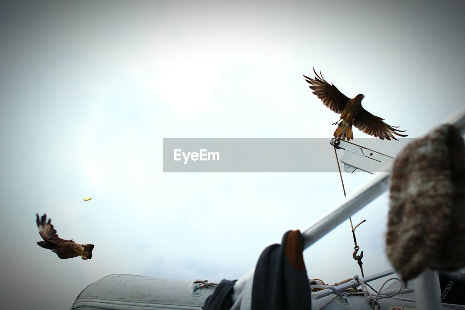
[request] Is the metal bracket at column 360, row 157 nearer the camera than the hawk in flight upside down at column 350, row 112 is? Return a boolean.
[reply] true
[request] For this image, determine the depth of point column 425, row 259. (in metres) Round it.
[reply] approx. 0.9 meters
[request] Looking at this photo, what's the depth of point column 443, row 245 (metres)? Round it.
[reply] approx. 0.9 meters
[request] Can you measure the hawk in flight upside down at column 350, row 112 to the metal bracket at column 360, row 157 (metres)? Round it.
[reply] approx. 0.9 meters
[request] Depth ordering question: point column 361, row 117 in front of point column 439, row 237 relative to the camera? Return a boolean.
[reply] false
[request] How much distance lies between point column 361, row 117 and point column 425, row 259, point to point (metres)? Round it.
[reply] approx. 2.5 meters
